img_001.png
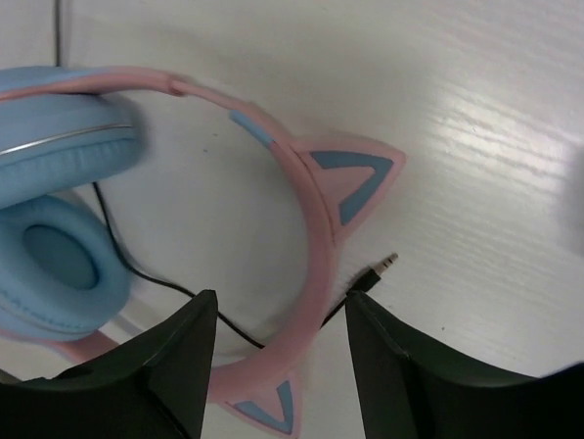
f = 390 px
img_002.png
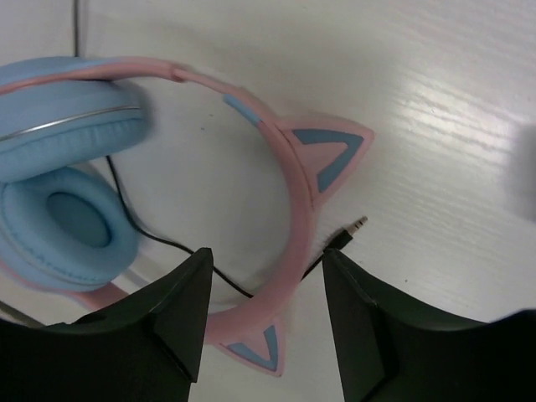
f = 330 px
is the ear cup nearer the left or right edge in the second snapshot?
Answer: Left
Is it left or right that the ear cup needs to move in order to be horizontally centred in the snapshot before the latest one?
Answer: Right
